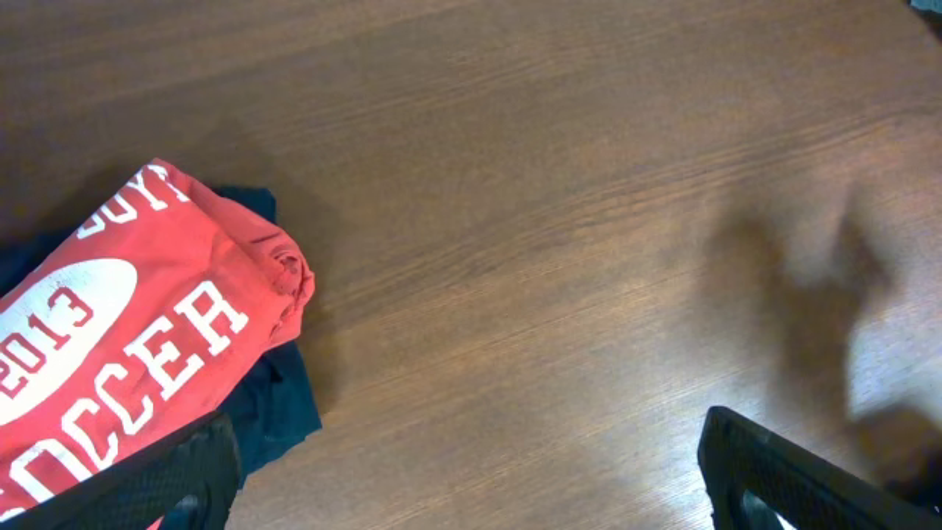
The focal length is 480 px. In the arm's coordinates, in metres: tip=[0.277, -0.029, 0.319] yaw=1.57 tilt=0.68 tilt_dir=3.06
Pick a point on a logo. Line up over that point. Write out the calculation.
Logo: at (56, 321)
Spot straight below the gripper: (447, 389)
Gap right in the image: about -0.272 m
Gap up in the image: about 0.045 m
Image right, in the arm's axes = (cos(yaw), sin(yaw)) = (cos(1.57), sin(1.57)) = (0.001, 1.000)
Image up, in the arm's axes = (-sin(yaw), cos(yaw)) = (-1.000, 0.001)
Move = gap right * image right + gap up * image up = -0.272 * (0.001, 1.000) + 0.045 * (-1.000, 0.001) = (-0.045, -0.272) m
New position = tip + move = (0.277, -0.029) + (-0.045, -0.272) = (0.232, -0.301) m
Length of the move = sqrt((-0.045)^2 + (-0.272)^2) = 0.276 m
Lined up before the move (within 0.02 m)? 0.276 >= 0.02, so no
